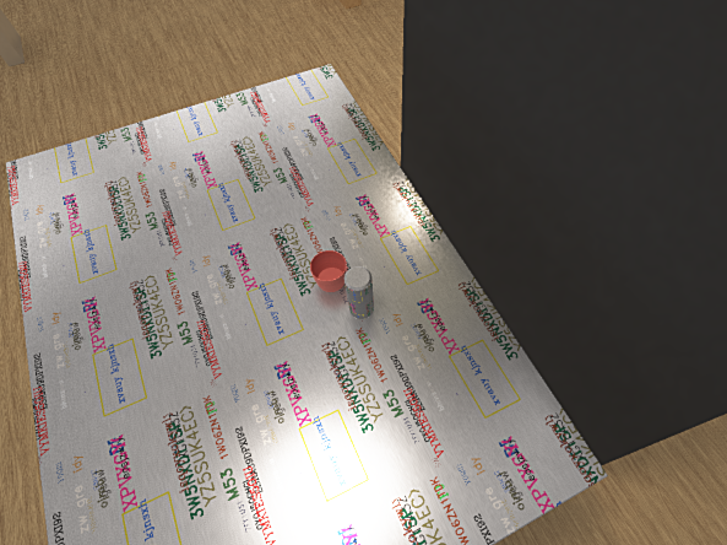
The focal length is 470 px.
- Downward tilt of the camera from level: 59 degrees
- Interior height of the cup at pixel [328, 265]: 2.3 inches
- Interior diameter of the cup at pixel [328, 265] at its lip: 2.9 inches
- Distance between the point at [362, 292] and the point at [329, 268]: 7.5 inches
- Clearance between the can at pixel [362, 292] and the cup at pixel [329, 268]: 1.4 inches
